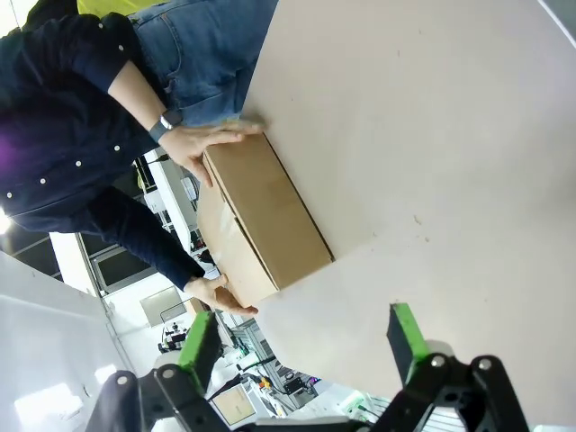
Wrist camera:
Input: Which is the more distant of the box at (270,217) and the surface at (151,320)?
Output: The surface at (151,320)
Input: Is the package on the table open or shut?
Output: shut
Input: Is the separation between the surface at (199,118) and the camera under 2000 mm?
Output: Yes
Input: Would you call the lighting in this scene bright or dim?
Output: bright
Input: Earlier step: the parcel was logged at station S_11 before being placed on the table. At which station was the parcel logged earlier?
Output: S_11
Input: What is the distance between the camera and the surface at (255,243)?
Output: About 457 mm
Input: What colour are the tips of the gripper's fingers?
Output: bright green
